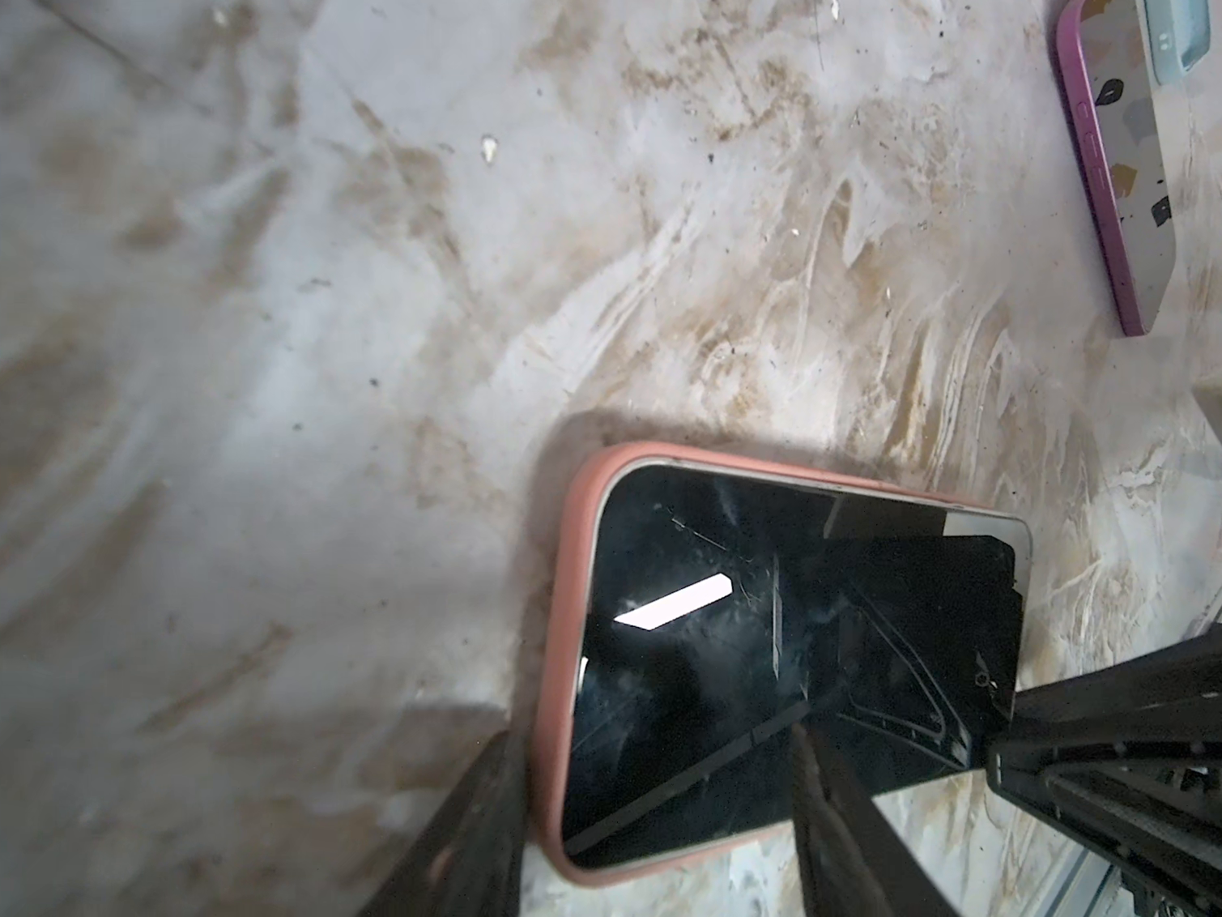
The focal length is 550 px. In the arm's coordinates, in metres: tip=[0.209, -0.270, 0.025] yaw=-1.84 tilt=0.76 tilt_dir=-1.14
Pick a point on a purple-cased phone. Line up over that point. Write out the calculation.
Purple-cased phone: at (1104, 64)
Going straight down, the gripper lands at: (636, 754)
Gap right in the image ≈ 0.224 m
Gap up in the image ≈ 0.199 m
Image right, in the arm's axes = (cos(yaw), sin(yaw)) = (cos(-1.84), sin(-1.84)) = (-0.266, -0.964)
Image up, in the arm's axes = (-sin(yaw), cos(yaw)) = (0.964, -0.266)
Move = gap right × image right + gap up × image up = 0.224 × (-0.266, -0.964) + 0.199 × (0.964, -0.266) = (0.132, -0.269) m
Target = tip + move = (0.209, -0.270) + (0.132, -0.269) = (0.341, -0.539) m
Distance to move = √(0.132² + (-0.269)²) = 0.300 m
Lined up already (within 0.02 m)? 0.300 ≥ 0.02, so no
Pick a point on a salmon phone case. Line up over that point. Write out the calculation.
Salmon phone case: at (558, 702)
Going straight down, the gripper lands at: (636, 754)
Gap right in the image ≈ -0.015 m
Gap up in the image ≈ 0.012 m
Image right, in the arm's axes = (cos(yaw), sin(yaw)) = (cos(-1.84), sin(-1.84)) = (-0.266, -0.964)
Image up, in the arm's axes = (-sin(yaw), cos(yaw)) = (0.964, -0.266)
Move = gap right × image right + gap up × image up = -0.015 × (-0.266, -0.964) + 0.012 × (0.964, -0.266) = (0.016, 0.011) m
Target = tip + move = (0.209, -0.270) + (0.016, 0.011) = (0.225, -0.259) m
Distance to move = √(0.016² + 0.011²) = 0.019 m
Lined up already (within 0.02 m)? 0.019 < 0.02, so yes
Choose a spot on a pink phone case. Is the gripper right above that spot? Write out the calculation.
Pink phone case: at (618, 459)
Going straight down, the gripper lands at: (636, 754)
Gap right in the image ≈ -0.004 m
Gap up in the image ≈ 0.051 m
Image right, in the arm's axes = (cos(yaw), sin(yaw)) = (cos(-1.84), sin(-1.84)) = (-0.266, -0.964)
Image up, in the arm's axes = (-sin(yaw), cos(yaw)) = (0.964, -0.266)
Move = gap right × image right + gap up × image up = -0.004 × (-0.266, -0.964) + 0.051 × (0.964, -0.266) = (0.050, -0.010) m
Target = tip + move = (0.209, -0.270) + (0.050, -0.010) = (0.259, -0.280) m
Distance to move = √(0.050² + (-0.010)²) = 0.051 m
Lined up (within 0.02 m)? 0.051 ≥ 0.02, so no
